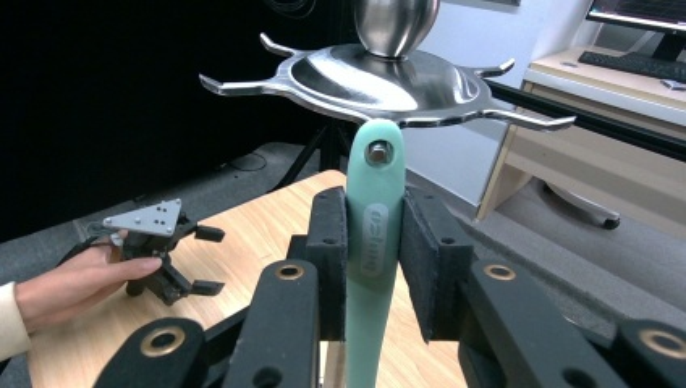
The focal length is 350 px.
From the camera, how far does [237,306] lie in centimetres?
50.2

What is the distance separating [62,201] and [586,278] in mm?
2102

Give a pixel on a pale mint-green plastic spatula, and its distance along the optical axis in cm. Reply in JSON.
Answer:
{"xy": [374, 243], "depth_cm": 10.8}

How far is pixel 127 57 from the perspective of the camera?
4.187 ft

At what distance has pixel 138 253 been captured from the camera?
424 mm

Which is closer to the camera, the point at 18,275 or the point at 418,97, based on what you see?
the point at 418,97

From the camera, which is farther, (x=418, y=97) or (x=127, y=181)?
(x=127, y=181)

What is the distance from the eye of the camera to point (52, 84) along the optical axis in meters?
1.16

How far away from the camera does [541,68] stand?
124.5 centimetres

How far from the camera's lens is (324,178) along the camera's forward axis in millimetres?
791

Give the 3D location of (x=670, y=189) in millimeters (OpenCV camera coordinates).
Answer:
(1047, -16, 1109)

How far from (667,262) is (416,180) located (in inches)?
44.69

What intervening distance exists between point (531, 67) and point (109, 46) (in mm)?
1506

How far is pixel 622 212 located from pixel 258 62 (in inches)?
63.79

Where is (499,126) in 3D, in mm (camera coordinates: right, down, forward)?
(636, -274, 1411)

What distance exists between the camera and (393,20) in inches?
4.58

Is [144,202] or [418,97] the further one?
[144,202]

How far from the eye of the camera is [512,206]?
1.78 meters
